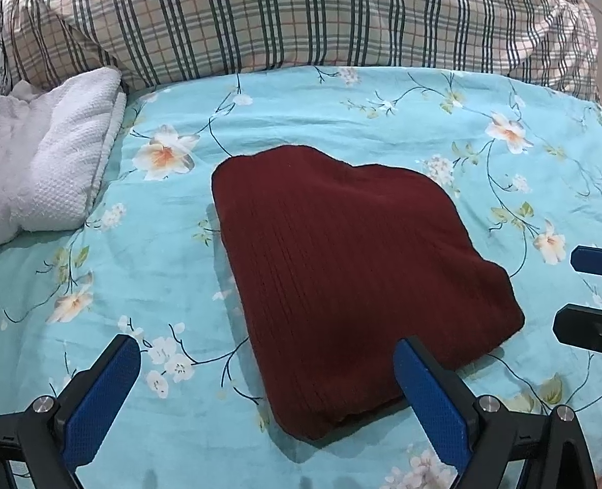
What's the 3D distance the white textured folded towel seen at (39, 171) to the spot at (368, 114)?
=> Measured in 3D, the distance from the white textured folded towel seen at (39, 171) to the spot at (368, 114) is 488 mm.
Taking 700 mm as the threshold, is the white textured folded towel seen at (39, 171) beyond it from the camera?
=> No
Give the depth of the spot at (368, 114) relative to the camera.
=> The z-distance from the camera to the spot at (368, 114) is 463 mm.
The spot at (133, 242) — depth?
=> In camera coordinates, the spot at (133, 242) has a depth of 316 mm.
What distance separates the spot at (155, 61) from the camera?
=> The depth of the spot at (155, 61) is 446 mm.
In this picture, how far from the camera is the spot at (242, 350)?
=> The distance between the camera and the spot at (242, 350) comes out to 251 mm.
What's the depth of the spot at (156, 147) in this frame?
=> The camera sees the spot at (156, 147) at a depth of 414 mm.
